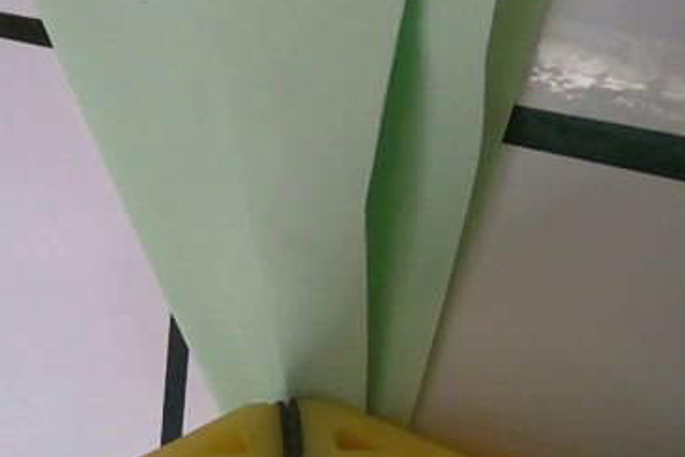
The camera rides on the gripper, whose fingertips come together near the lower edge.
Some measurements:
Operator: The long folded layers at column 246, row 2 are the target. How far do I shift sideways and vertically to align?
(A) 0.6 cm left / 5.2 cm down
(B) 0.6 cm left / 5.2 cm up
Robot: B
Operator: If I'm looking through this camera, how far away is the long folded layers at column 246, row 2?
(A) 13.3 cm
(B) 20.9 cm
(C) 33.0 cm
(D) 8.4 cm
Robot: D
